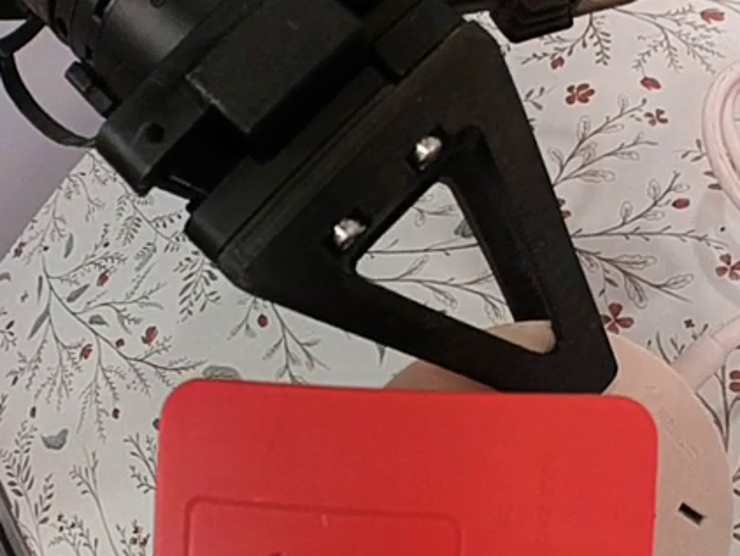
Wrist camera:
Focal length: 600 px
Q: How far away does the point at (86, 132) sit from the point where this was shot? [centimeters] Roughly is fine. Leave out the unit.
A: 53
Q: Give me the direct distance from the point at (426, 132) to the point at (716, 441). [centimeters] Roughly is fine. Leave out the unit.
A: 9
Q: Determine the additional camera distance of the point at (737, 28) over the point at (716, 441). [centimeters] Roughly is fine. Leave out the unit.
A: 16
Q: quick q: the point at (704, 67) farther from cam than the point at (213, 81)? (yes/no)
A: yes
